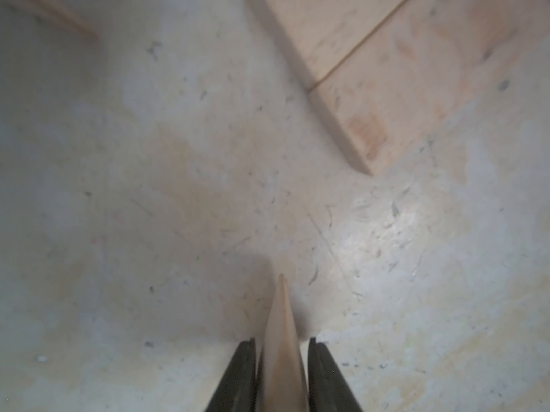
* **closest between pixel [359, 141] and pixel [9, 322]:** Pixel [359, 141].
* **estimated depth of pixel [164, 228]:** 0.079 m.
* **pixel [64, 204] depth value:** 0.074 m.
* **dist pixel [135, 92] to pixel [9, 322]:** 0.094 m.
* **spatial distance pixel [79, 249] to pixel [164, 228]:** 0.031 m.
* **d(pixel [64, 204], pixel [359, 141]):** 0.093 m.
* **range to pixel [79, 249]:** 0.079 m.
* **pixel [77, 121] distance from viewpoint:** 0.068 m.
